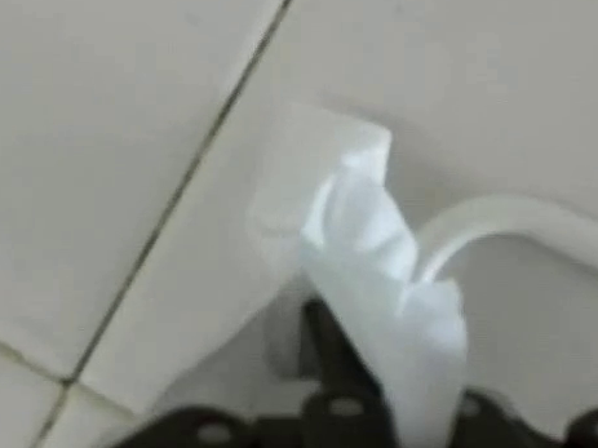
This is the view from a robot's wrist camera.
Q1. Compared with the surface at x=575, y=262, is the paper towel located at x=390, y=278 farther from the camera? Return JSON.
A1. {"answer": false}

